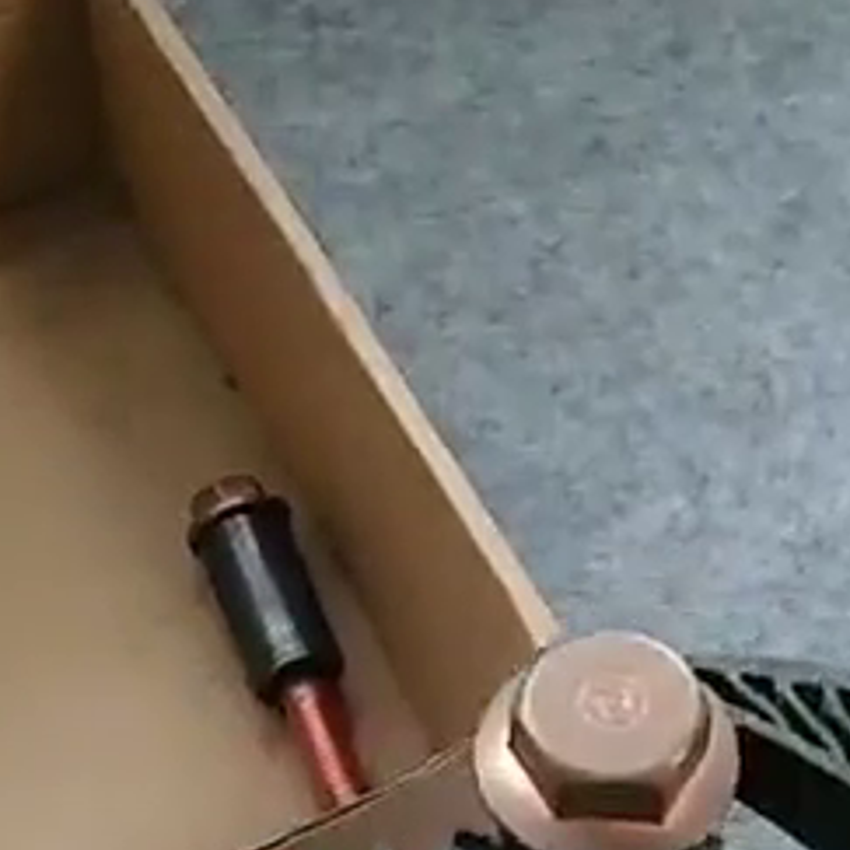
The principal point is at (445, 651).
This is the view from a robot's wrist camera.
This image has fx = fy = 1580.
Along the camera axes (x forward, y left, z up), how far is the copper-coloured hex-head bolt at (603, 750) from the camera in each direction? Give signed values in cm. 11.1, -1.0, -0.7
